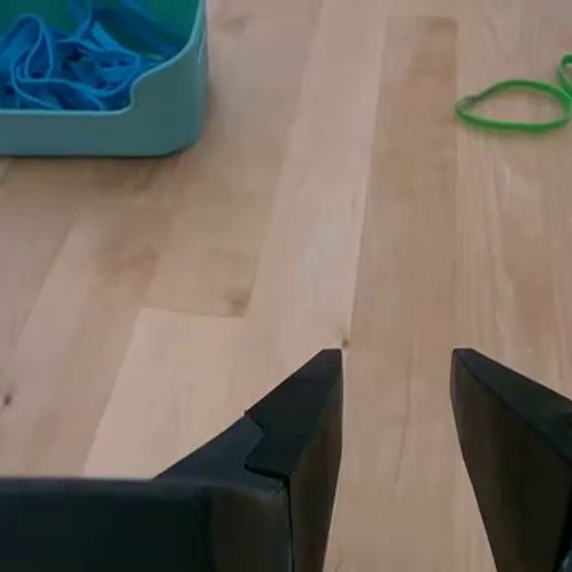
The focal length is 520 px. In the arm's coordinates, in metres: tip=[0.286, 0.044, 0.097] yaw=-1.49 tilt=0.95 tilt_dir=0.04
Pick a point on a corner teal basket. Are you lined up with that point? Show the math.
Corner teal basket: pixel (148, 129)
Spot straight below the gripper: (364, 495)
Offset right in the picture: about -0.106 m
Offset up in the picture: about 0.162 m
Picture right, in the arm's axes = (cos(yaw), sin(yaw)) = (cos(-1.49), sin(-1.49)) = (0.081, -0.997)
Picture up, in the arm's axes = (-sin(yaw), cos(yaw)) = (0.997, 0.081)
Move = offset right * picture right + offset up * picture up = -0.106 * (0.081, -0.997) + 0.162 * (0.997, 0.081) = (0.153, 0.119) m
New position = tip + move = (0.286, 0.044) + (0.153, 0.119) = (0.439, 0.163) m
Distance to move = sqrt(0.153^2 + 0.119^2) = 0.194 m
Lined up (within 0.02 m)? 0.194 >= 0.02, so no
